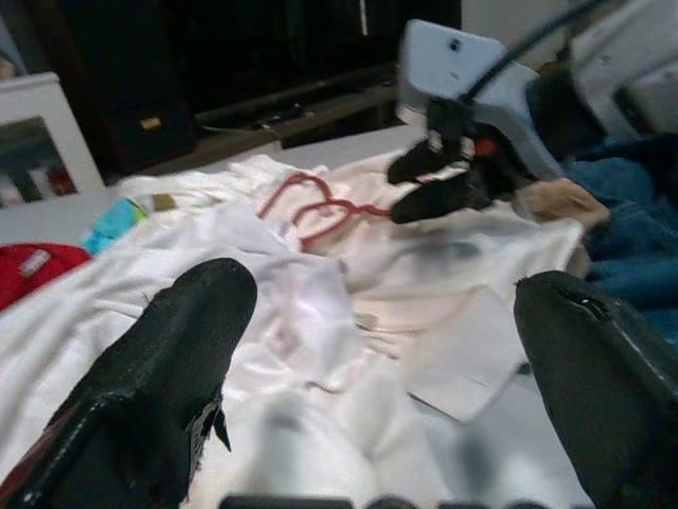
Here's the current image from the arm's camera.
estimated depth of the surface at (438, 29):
217 mm
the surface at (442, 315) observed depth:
262 mm
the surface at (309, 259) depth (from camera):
283 mm
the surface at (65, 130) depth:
1079 mm
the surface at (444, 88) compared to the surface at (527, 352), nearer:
The surface at (527, 352)
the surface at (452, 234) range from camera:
321 mm
